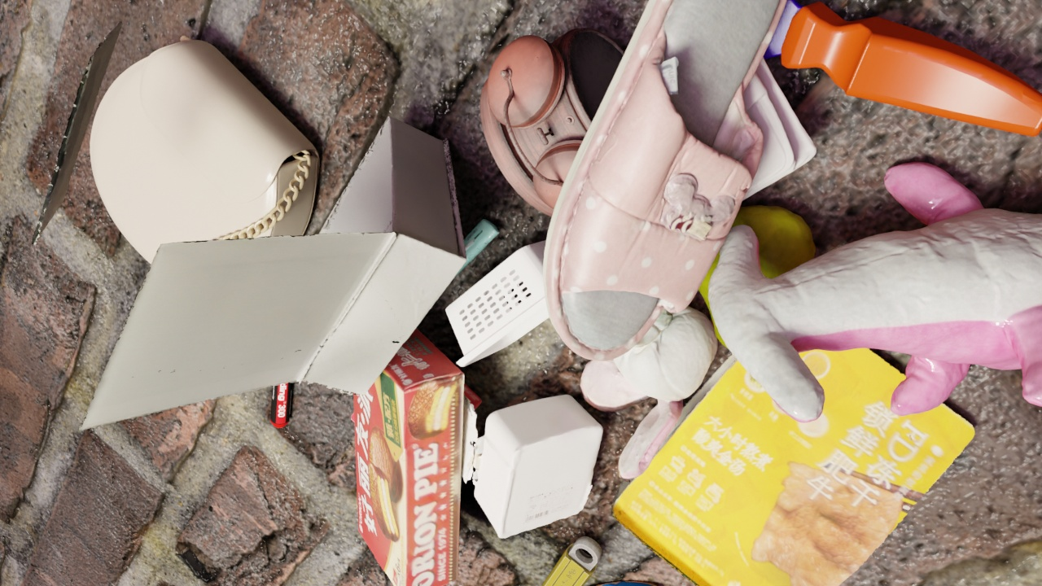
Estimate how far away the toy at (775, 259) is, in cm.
53.0
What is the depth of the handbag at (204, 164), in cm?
70.8
